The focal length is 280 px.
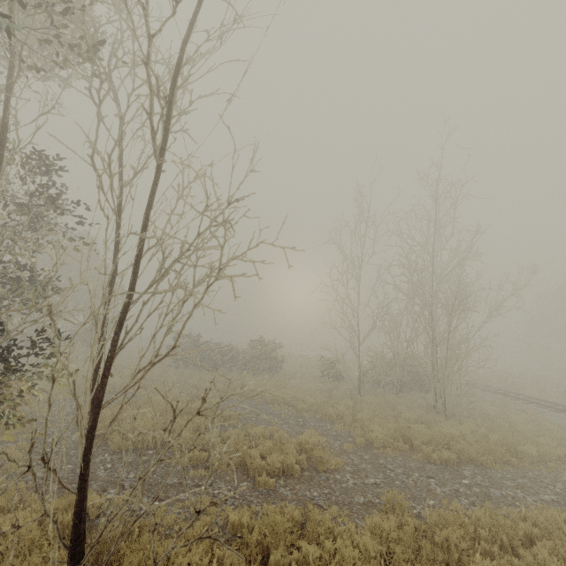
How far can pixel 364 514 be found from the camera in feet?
22.2

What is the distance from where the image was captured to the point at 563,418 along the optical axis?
51.8 feet

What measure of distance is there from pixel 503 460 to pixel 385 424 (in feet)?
14.0

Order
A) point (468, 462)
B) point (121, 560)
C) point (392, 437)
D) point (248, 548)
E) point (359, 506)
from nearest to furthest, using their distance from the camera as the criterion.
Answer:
point (121, 560), point (248, 548), point (359, 506), point (468, 462), point (392, 437)

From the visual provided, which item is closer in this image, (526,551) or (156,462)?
(156,462)

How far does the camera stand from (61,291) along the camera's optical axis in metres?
6.51

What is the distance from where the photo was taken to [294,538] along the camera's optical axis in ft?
17.3

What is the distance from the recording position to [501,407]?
1877 cm

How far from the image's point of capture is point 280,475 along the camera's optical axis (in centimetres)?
831

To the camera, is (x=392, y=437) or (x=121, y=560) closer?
(x=121, y=560)

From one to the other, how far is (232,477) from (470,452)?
8835mm

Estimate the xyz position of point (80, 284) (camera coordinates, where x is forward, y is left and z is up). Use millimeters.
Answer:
(7391, 5277, -35)

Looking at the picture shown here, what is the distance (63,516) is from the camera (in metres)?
5.39

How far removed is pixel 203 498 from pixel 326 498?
3106 mm

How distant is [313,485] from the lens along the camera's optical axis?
25.8 ft

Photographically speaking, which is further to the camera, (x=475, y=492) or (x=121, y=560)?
(x=475, y=492)

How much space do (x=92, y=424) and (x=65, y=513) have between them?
3.73m

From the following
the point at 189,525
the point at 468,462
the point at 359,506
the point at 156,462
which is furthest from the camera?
the point at 468,462

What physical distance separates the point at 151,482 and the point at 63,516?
2.35m

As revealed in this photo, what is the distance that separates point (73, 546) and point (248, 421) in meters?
10.2

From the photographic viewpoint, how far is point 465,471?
9.47 metres

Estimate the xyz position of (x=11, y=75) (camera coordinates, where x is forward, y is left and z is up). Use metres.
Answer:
(5.65, 5.41, 4.14)

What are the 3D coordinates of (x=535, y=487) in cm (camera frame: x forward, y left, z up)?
(871, -777, -630)
